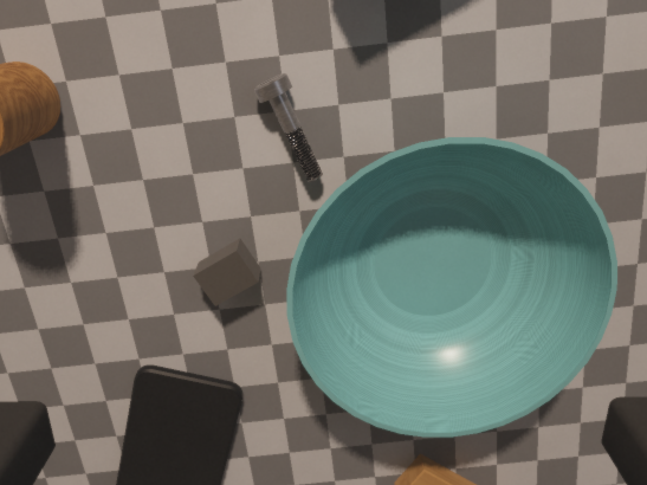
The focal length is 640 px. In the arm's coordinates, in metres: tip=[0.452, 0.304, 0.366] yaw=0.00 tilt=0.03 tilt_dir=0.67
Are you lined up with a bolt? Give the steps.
Bolt: at (289, 122)
Where the gripper would land: (313, 117)
Error right in the picture: about -0.013 m
Error up in the picture: about 0.000 m
Picture right, in the arm's axes = (cos(yaw), sin(yaw)) = (cos(0.00), sin(0.00)) = (1.000, 0.000)
Picture up, in the arm's axes = (-sin(yaw), cos(yaw)) = (0.000, 1.000)
Move = error right * picture right + error up * picture up = -0.013 * (1.000, 0.000) + 0.000 * (0.000, 1.000) = (-0.013, 0.000) m
Goal = tip + move = (0.452, 0.304) + (-0.013, 0.000) = (0.439, 0.304) m
Length of the move = sqrt((-0.013)^2 + 0.000^2) = 0.013 m
Lined up (within 0.02 m)? 0.013 < 0.02, so yes
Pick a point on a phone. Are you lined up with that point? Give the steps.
Phone: at (174, 456)
Where the gripper would land: (313, 117)
Error right in the picture: about -0.097 m
Error up in the picture: about -0.219 m
Picture right, in the arm's axes = (cos(yaw), sin(yaw)) = (cos(0.00), sin(0.00)) = (1.000, 0.000)
Picture up, in the arm's axes = (-sin(yaw), cos(yaw)) = (0.000, 1.000)
Move = error right * picture right + error up * picture up = -0.097 * (1.000, 0.000) + (-0.219) * (0.000, 1.000) = (-0.097, -0.219) m
Goal = tip + move = (0.452, 0.304) + (-0.097, -0.219) = (0.355, 0.085) m
Length of the move = sqrt((-0.097)^2 + (-0.219)^2) = 0.240 m
Lined up (within 0.02 m)? 0.240 >= 0.02, so no
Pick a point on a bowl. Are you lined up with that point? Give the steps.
Bowl: at (452, 286)
Where the gripper would land: (313, 117)
Error right in the picture: about 0.082 m
Error up in the picture: about -0.100 m
Picture right, in the arm's axes = (cos(yaw), sin(yaw)) = (cos(0.00), sin(0.00)) = (1.000, 0.000)
Picture up, in the arm's axes = (-sin(yaw), cos(yaw)) = (0.000, 1.000)
Move = error right * picture right + error up * picture up = 0.082 * (1.000, 0.000) + (-0.100) * (0.000, 1.000) = (0.082, -0.100) m
Goal = tip + move = (0.452, 0.304) + (0.082, -0.100) = (0.534, 0.204) m
Length of the move = sqrt(0.082^2 + (-0.100)^2) = 0.129 m
Lined up (within 0.02 m)? 0.129 >= 0.02, so no
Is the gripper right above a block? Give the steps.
Block: at (227, 272)
Where the gripper would land: (313, 117)
Error right in the picture: about -0.050 m
Error up in the picture: about -0.081 m
Picture right, in the arm's axes = (cos(yaw), sin(yaw)) = (cos(0.00), sin(0.00)) = (1.000, 0.000)
Picture up, in the arm's axes = (-sin(yaw), cos(yaw)) = (0.000, 1.000)
Move = error right * picture right + error up * picture up = -0.050 * (1.000, 0.000) + (-0.081) * (0.000, 1.000) = (-0.050, -0.081) m
Goal = tip + move = (0.452, 0.304) + (-0.050, -0.081) = (0.402, 0.223) m
Length of the move = sqrt((-0.050)^2 + (-0.081)^2) = 0.095 m
Lined up (within 0.02 m)? 0.095 >= 0.02, so no
